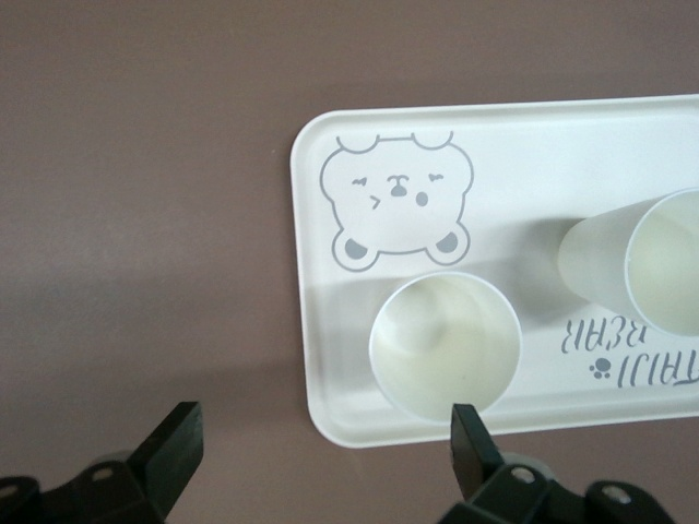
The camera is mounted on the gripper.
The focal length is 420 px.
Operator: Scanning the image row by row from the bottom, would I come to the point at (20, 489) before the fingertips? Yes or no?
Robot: Yes
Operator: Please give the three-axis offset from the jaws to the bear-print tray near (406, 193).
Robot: Right by 4.6 centimetres, up by 10.0 centimetres, forward by 12.9 centimetres
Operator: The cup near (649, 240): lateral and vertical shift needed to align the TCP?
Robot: Right by 21.0 centimetres, up by 6.9 centimetres
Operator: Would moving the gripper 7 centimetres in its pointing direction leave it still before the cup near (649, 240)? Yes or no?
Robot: Yes
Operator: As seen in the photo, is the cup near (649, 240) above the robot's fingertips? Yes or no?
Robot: Yes
